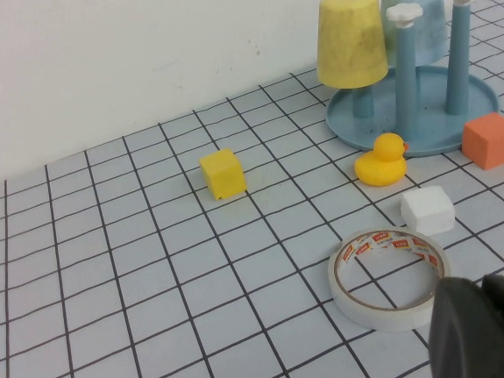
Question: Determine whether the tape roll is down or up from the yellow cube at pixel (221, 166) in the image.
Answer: Down.

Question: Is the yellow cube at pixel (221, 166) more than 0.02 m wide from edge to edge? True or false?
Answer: True.

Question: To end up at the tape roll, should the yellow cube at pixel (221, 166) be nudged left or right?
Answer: Right.

